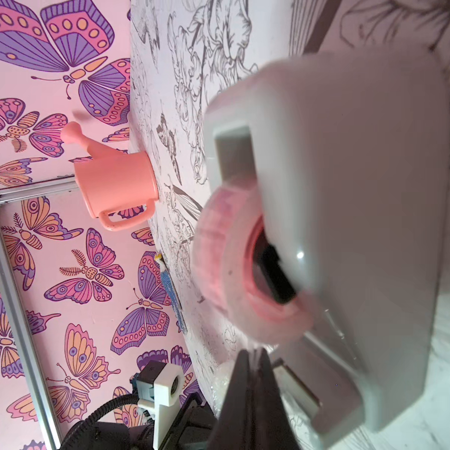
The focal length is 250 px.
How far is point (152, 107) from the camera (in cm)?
34.1
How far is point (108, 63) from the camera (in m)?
0.382
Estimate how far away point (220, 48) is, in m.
0.155
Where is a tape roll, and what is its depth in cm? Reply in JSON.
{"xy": [231, 227], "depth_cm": 6.3}
